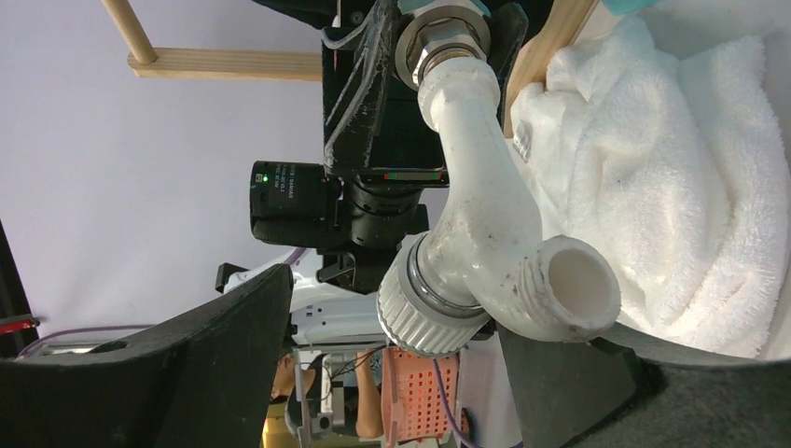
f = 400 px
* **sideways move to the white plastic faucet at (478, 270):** 2.2 centimeters to the right
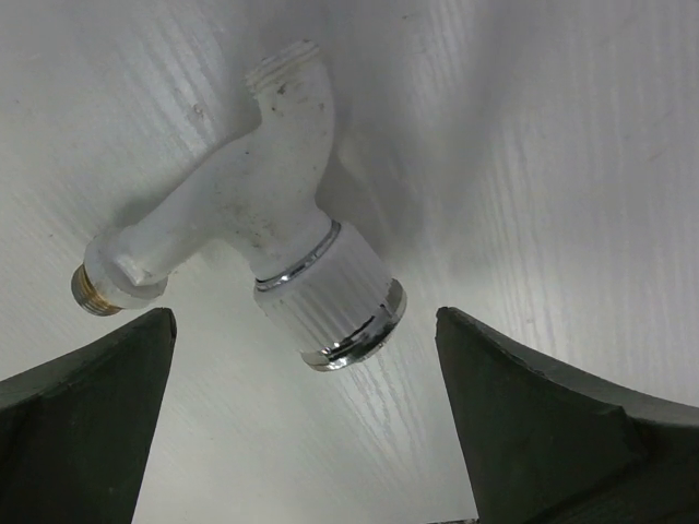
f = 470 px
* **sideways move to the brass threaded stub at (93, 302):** 6.8 centimeters to the left
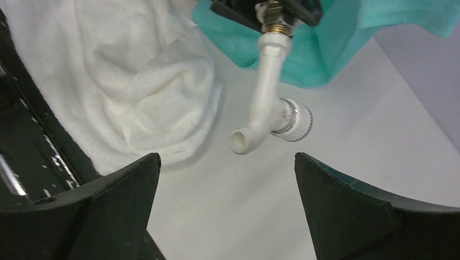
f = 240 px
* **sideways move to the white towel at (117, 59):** 18.3 centimeters to the left
